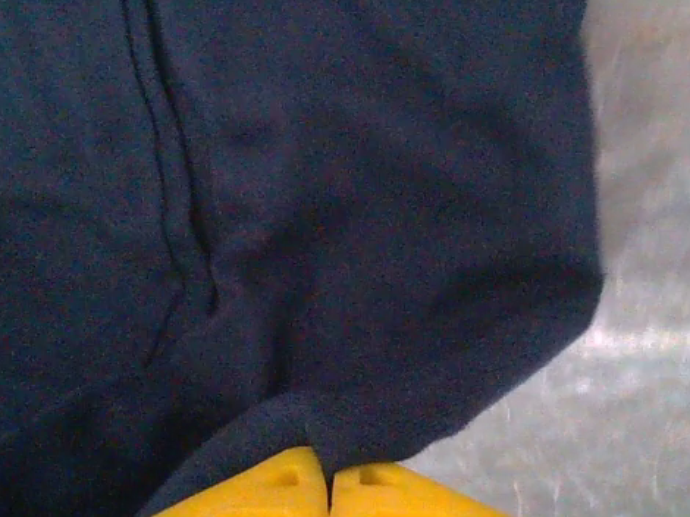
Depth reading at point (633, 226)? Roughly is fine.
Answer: 15 cm
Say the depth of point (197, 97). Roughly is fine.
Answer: 18 cm
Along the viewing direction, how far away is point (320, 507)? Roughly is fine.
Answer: 7 cm
